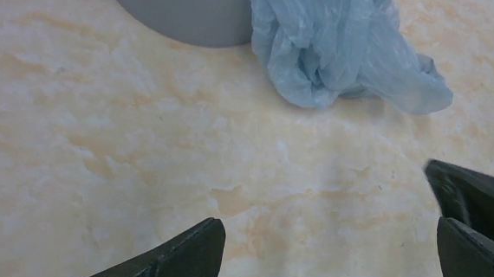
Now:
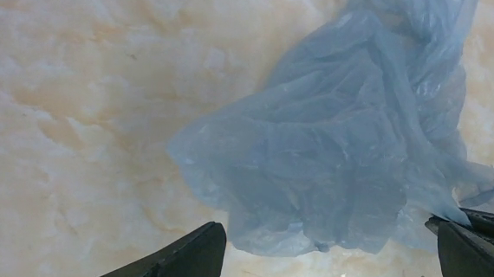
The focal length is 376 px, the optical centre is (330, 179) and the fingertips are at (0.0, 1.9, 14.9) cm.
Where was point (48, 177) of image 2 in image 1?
[83, 199]
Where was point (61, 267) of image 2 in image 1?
[80, 275]
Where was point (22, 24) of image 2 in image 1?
[84, 92]
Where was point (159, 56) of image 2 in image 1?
[179, 119]
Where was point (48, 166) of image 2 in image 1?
[84, 191]
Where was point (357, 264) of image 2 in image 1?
out of view
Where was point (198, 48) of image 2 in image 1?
[209, 115]
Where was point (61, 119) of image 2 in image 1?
[101, 157]
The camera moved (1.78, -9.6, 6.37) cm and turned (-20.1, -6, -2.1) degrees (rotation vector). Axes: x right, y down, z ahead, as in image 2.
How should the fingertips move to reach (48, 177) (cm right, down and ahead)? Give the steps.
Same point in image 1: (83, 199)
Lens distortion: small
With the camera's turn undone = (83, 199) rotated by (20.1, 6, 2.1) degrees = (128, 58)
Shift in y = 58 - 177 = -119 px
Pixels from centre = 58 - 179 = -121 px
Depth = (focal length × move down - pixels from centre × move ahead) / shift = (376 × (-9.6) - (-121) × 6.37) / (-119) = (-3609.6 - (-770.77)) / (-119) = -2838.83 / (-119) = 23.9 cm
Right of the camera ≈ -18.2 cm
Down from the camera ≈ -0.2 cm
From the fingertips = (right, down, depth) - fingertips = (-18.2, -0.2, 23.9) - (0.0, 1.9, 14.9) = (-18.2, -2.1, 9.0) cm
Between the fingers? no
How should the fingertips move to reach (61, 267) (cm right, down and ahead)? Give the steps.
Same point in image 1: (80, 275)
Lens distortion: small
With the camera's turn undone = (80, 275) rotated by (20.1, 6, 2.1) degrees = (137, 131)
Shift in y = 131 - 267 = -136 px
Pixels from centre = 131 - 179 = -48 px
Depth = (focal length × move down - pixels from centre × move ahead) / shift = (376 × (-9.6) - (-48) × 6.37) / (-136) = (-3609.6 - (-305.76)) / (-136) = -3303.84 / (-136) = 24.3 cm
Right of the camera ≈ -17.7 cm
Down from the camera ≈ 5.8 cm
From the fingertips = (right, down, depth) - fingertips = (-17.7, 5.8, 24.3) - (0.0, 1.9, 14.9) = (-17.7, 3.9, 9.4) cm
Between the fingers? no
